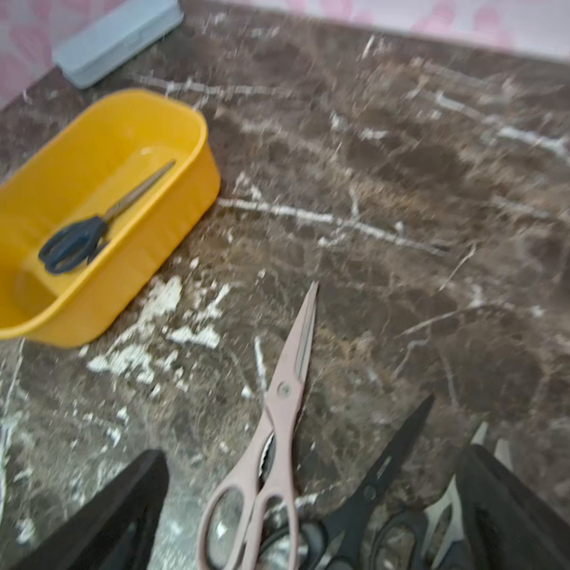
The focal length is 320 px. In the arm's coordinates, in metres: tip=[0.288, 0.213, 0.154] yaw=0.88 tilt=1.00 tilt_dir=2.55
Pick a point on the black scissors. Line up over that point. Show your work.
Black scissors: pixel (344, 525)
Where the gripper would land: (340, 477)
Gap right in the image ≈ 0.002 m
Gap up in the image ≈ -0.024 m
Image right, in the arm's axes = (cos(yaw), sin(yaw)) = (cos(0.88), sin(0.88)) = (0.637, 0.771)
Image up, in the arm's axes = (-sin(yaw), cos(yaw)) = (-0.771, 0.637)
Move = gap right × image right + gap up × image up = 0.002 × (0.637, 0.771) + (-0.024) × (-0.771, 0.637) = (0.020, -0.014) m
Goal = tip + move = (0.288, 0.213) + (0.020, -0.014) = (0.308, 0.199) m
Length of the move = √(0.020² + (-0.014)²) = 0.024 m
Lined up before the move (within 0.02 m)? 0.024 ≥ 0.02, so no
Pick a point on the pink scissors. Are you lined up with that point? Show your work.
Pink scissors: pixel (287, 386)
Where the gripper would land: (340, 477)
Gap right in the image ≈ -0.037 m
Gap up in the image ≈ 0.055 m
Image right, in the arm's axes = (cos(yaw), sin(yaw)) = (cos(0.88), sin(0.88)) = (0.637, 0.771)
Image up, in the arm's axes = (-sin(yaw), cos(yaw)) = (-0.771, 0.637)
Move = gap right × image right + gap up × image up = -0.037 × (0.637, 0.771) + 0.055 × (-0.771, 0.637) = (-0.066, 0.007) m
Goal = tip + move = (0.288, 0.213) + (-0.066, 0.007) = (0.222, 0.220) m
Length of the move = √((-0.066)² + 0.007²) = 0.066 m
Lined up (within 0.02 m)? 0.066 ≥ 0.02, so no
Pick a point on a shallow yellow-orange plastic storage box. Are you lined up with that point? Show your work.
Shallow yellow-orange plastic storage box: pixel (137, 129)
Where the gripper would land: (340, 477)
Gap right in the image ≈ -0.220 m
Gap up in the image ≈ 0.328 m
Image right, in the arm's axes = (cos(yaw), sin(yaw)) = (cos(0.88), sin(0.88)) = (0.637, 0.771)
Image up, in the arm's axes = (-sin(yaw), cos(yaw)) = (-0.771, 0.637)
Move = gap right × image right + gap up × image up = -0.220 × (0.637, 0.771) + 0.328 × (-0.771, 0.637) = (-0.393, 0.039) m
Goal = tip + move = (0.288, 0.213) + (-0.393, 0.039) = (-0.105, 0.252) m
Length of the move = √((-0.393)² + 0.039²) = 0.395 m
Lined up (within 0.02 m)? 0.395 ≥ 0.02, so no
